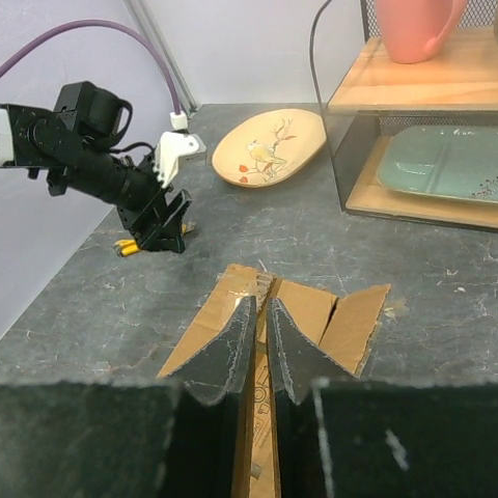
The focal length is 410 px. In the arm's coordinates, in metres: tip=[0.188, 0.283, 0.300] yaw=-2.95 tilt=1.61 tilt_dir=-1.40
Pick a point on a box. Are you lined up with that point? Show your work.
Box: at (341, 324)
Going straight down, the gripper lands at: (370, 487)
Error right in the picture ≈ 0.013 m (as if seen from straight overhead; perspective puts the point's pixel left of the landing spot)
Error up in the picture ≈ 0.076 m
Picture right, in the arm's axes = (cos(yaw), sin(yaw)) = (cos(-2.95), sin(-2.95)) = (-0.982, -0.190)
Picture up, in the arm's axes = (-sin(yaw), cos(yaw)) = (0.190, -0.982)
Move = error right · picture right + error up · picture up = 0.013 · (-0.982, -0.190) + 0.076 · (0.190, -0.982) = (0.002, -0.077) m
New position = tip + move = (0.188, 0.283) + (0.002, -0.077) = (0.190, 0.206) m
Distance to move = √(0.002² + (-0.077)²) = 0.077 m
Lined up (within 0.02 m)? 0.077 ≥ 0.02, so no
